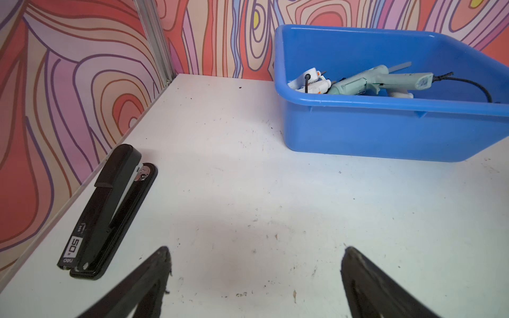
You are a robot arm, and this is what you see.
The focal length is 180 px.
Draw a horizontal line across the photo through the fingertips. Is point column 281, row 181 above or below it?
above
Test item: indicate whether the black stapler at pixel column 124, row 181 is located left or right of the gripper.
left
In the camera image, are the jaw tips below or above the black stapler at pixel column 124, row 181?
below
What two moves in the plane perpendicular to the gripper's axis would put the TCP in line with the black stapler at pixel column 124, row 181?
left: 0.18 meters / down: 0.05 meters
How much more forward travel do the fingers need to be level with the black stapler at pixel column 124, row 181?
about 0.14 meters
